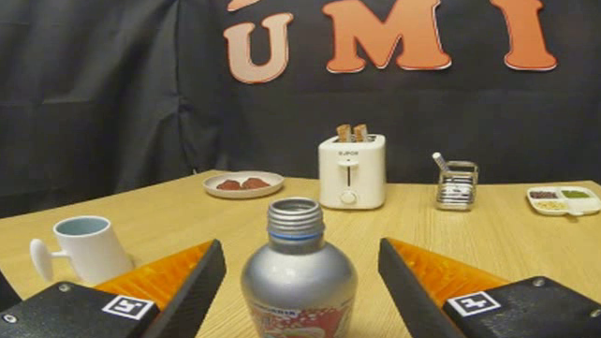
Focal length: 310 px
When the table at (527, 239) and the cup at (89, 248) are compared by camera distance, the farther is the table.
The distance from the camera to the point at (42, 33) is 61 centimetres.
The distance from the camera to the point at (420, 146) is 83 centimetres.
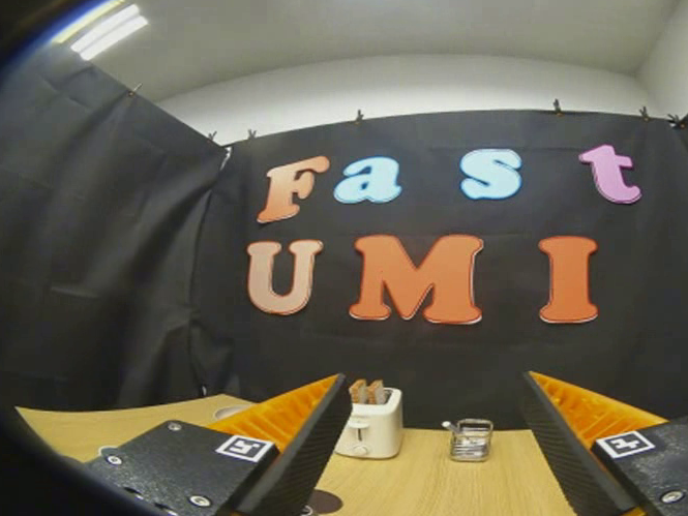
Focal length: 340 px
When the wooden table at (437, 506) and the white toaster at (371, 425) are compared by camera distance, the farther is the white toaster.
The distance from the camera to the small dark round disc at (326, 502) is 42 centimetres.
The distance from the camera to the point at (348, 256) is 101 centimetres.
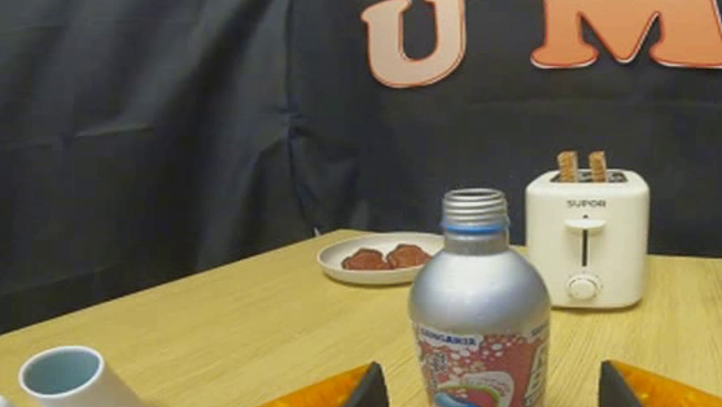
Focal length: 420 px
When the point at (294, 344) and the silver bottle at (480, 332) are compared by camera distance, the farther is the point at (294, 344).
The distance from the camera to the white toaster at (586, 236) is 38 centimetres.
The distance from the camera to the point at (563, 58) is 63 centimetres.
